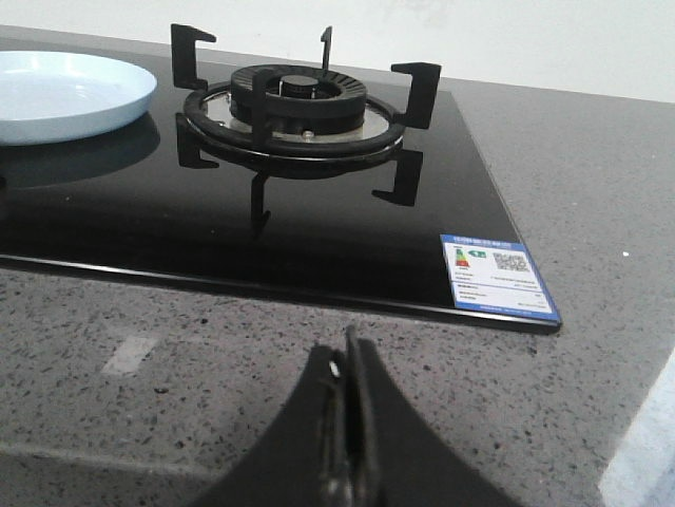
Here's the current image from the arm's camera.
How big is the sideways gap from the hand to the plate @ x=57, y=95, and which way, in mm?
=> left 224 mm
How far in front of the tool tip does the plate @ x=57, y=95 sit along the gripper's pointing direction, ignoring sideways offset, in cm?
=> ~32.8 cm
